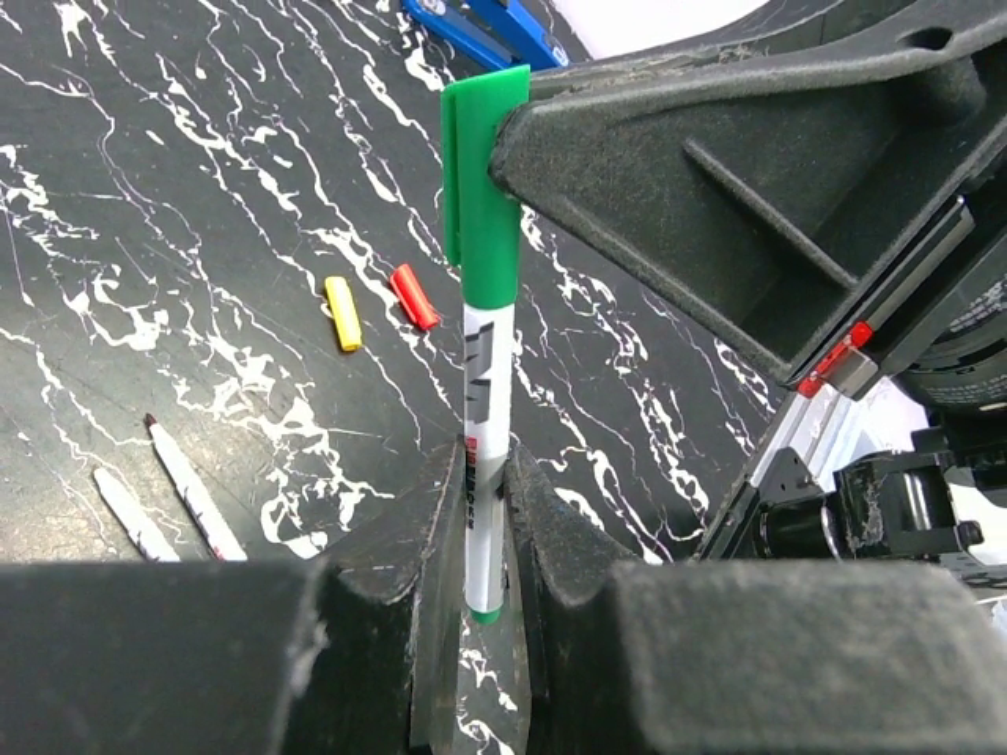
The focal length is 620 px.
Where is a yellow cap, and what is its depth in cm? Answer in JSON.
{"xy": [337, 290], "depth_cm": 34.9}
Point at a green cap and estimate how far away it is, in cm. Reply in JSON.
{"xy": [480, 213], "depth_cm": 10.7}
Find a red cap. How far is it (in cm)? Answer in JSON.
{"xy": [403, 282], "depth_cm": 37.9}
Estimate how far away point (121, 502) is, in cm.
25.9
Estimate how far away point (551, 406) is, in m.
0.422
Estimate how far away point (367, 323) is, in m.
0.364
